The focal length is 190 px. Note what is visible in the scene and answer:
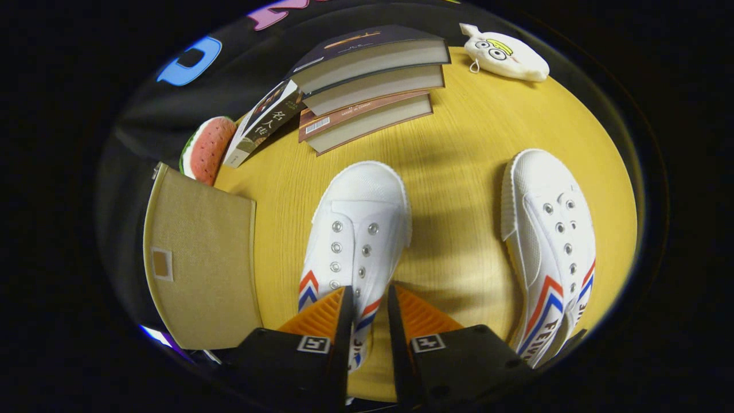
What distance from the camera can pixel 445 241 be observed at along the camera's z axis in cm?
16.1

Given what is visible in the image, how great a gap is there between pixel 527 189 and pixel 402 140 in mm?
155

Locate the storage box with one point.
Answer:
(200,258)

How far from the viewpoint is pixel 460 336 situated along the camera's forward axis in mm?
61

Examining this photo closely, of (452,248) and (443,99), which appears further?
(443,99)

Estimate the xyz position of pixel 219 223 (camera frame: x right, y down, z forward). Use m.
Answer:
(-0.211, 0.015, 0.198)

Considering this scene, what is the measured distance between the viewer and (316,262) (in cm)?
14.8

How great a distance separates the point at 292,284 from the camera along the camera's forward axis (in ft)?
0.675

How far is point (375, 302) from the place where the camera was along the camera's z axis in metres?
0.128

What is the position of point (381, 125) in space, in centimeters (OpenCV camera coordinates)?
(1.2, -13.2, 22.0)

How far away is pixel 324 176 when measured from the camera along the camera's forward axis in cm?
23.5

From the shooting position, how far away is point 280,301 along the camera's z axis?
0.206m

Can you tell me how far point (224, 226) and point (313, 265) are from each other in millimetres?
171

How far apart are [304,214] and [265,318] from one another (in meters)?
0.196

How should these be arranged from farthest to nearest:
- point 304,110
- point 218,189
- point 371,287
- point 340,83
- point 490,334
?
point 304,110 → point 218,189 → point 340,83 → point 371,287 → point 490,334

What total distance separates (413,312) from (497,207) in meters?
0.131

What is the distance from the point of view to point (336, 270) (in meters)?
0.144

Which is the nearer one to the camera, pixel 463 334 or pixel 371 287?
pixel 463 334
